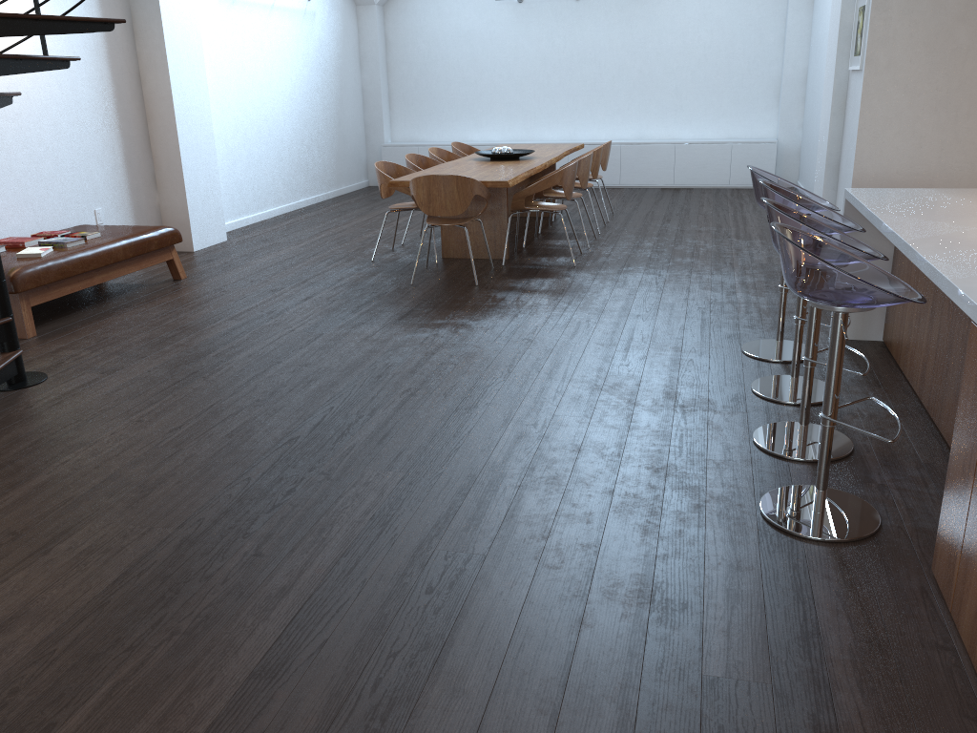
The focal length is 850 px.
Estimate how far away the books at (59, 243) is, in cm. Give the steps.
Opposite edges: (38, 244), (85, 241)
Physical size ≈ 33.5 cm
Apparent size = sqrt((85 - 38)^2 + (244 - 241)^2) = 47 px
Distance from the camera = focal length * physical size / apparent size = 850 * 33.5 / 47 = 605.9 cm
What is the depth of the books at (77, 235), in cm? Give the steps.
Opposite edges: (59, 236), (101, 234)
Physical size ≈ 31.0 cm
Apparent size = sqrt((101 - 59)^2 + (236 - 234)^2) = 42 px
Distance from the camera = focal length * physical size / apparent size = 850 * 31.0 / 42 = 627.4 cm
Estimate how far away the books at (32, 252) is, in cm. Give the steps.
Opposite edges: (16, 253), (53, 251)
Physical size ≈ 24.7 cm
Apparent size = sqrt((53 - 16)^2 + (253 - 251)^2) = 37 px
Distance from the camera = focal length * physical size / apparent size = 850 * 24.7 / 37 = 567.4 cm
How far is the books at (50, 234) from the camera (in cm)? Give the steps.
Opposite edges: (31, 235), (68, 233)
Physical size ≈ 27.9 cm
Apparent size = sqrt((68 - 31)^2 + (235 - 233)^2) = 37 px
Distance from the camera = focal length * physical size / apparent size = 850 * 27.9 / 37 = 640.9 cm
